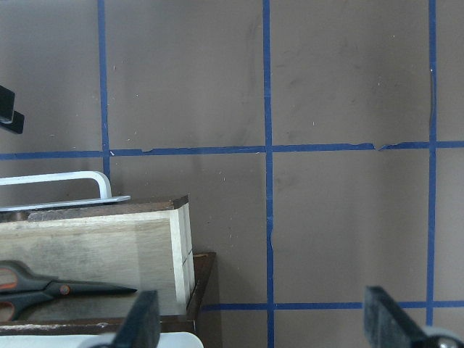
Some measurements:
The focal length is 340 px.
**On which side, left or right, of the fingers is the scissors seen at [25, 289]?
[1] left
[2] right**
1

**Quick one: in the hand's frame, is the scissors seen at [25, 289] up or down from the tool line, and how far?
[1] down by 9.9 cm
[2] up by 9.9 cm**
1

